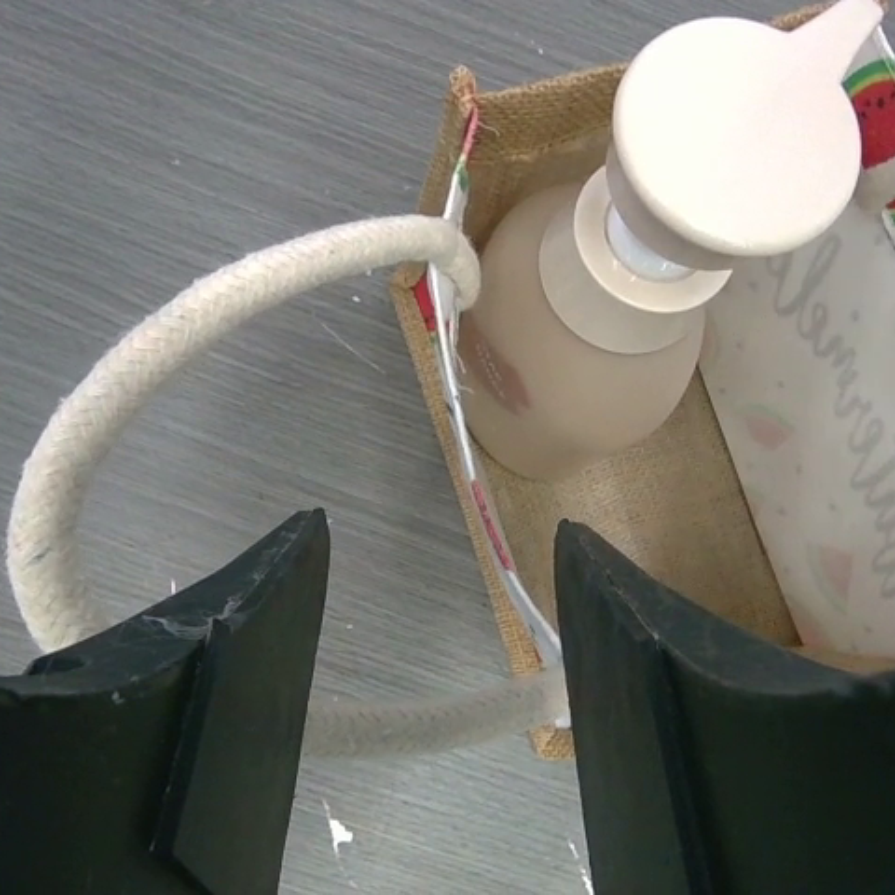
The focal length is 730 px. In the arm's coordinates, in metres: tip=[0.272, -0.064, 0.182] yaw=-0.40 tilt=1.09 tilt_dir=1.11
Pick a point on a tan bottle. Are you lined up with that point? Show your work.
Tan bottle: at (580, 373)
Spot straight below the gripper: (394, 568)
Gap right in the picture ≈ 0.044 m
Gap up in the picture ≈ 0.050 m
Picture right, in the arm's axes = (cos(yaw), sin(yaw)) = (cos(-0.40), sin(-0.40)) = (0.921, -0.389)
Picture up, in the arm's axes = (-sin(yaw), cos(yaw)) = (0.389, 0.921)
Move = gap right × picture right + gap up × picture up = 0.044 × (0.921, -0.389) + 0.050 × (0.389, 0.921) = (0.060, 0.029) m
Target = tip + move = (0.272, -0.064) + (0.060, 0.029) = (0.332, -0.035) m
Distance to move = √(0.060² + 0.029²) = 0.067 m
Lined up (within 0.02 m)? 0.067 ≥ 0.02, so no
